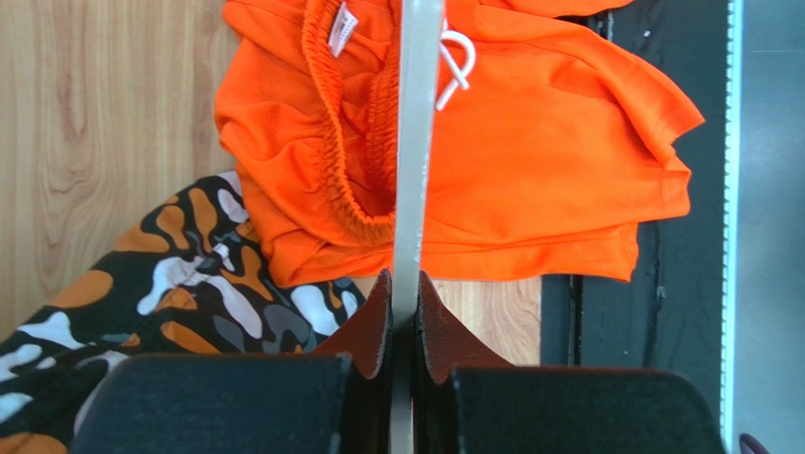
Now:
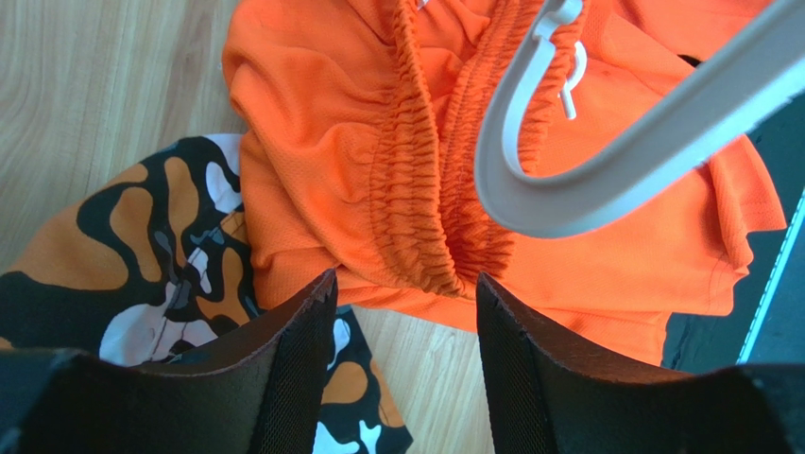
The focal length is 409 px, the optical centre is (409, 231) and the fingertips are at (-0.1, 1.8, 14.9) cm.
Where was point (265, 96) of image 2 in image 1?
[242, 136]
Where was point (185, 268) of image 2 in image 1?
[211, 252]
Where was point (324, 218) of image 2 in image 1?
[294, 205]
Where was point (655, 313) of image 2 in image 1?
[615, 227]
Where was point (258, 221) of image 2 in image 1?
[258, 221]
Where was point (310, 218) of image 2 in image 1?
[284, 209]
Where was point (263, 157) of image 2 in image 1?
[248, 176]
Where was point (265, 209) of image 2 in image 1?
[259, 210]
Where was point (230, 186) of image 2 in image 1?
[239, 205]
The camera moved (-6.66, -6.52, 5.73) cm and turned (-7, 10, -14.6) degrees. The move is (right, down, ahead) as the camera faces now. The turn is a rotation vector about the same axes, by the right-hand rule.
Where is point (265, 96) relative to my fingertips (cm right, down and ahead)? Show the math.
Same point in image 1: (242, 136)
Lens distortion: small
With the camera's turn undone = (242, 136) rotated by (7, -10, 14.6) degrees = (183, 15)
Disparity in x = 183 - 265 = -82 px
Pixels from centre = 183 - 409 = -226 px
Depth = (focal length × move right - pixels from centre × move ahead) / disparity = (409 × (-6.66) - (-226) × 5.73) / (-82) = (-2723.94 - (-1294.98)) / (-82) = -1428.96 / (-82) = 17.4 cm
Right of the camera = (x - centre x) × depth / focal length = (265 - 409) × 17.4 / 409 = -6.1 cm
Down from the camera = (y - centre y) × depth / focal length = (96 - 231) × 17.4 / 409 = -5.7 cm
From the fingertips = (right, down, depth) - fingertips = (-6.1, -5.7, 17.4) - (-0.1, 1.8, 14.9) = (-6.0, -7.5, 2.5) cm
Between the fingers? no
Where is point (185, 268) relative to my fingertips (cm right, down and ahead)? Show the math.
Same point in image 1: (211, 252)
Lens distortion: small
With the camera's turn undone = (211, 252) rotated by (7, -10, 14.6) degrees = (120, 135)
Disparity in y = 135 - 268 = -133 px
Pixels from centre = 135 - 231 = -96 px
Depth = (focal length × move down - pixels from centre × move ahead) / disparity = (409 × (-6.52) - (-96) × 5.73) / (-133) = (-2666.68 - (-550.08)) / (-133) = -2116.6 / (-133) = 15.9 cm
Right of the camera = (x - centre x) × depth / focal length = (185 - 409) × 15.9 / 409 = -8.7 cm
Down from the camera = (y - centre y) × depth / focal length = (268 - 231) × 15.9 / 409 = 1.4 cm
From the fingertips = (right, down, depth) - fingertips = (-8.7, 1.4, 15.9) - (-0.1, 1.8, 14.9) = (-8.6, -0.4, 1.0) cm
Between the fingers? no
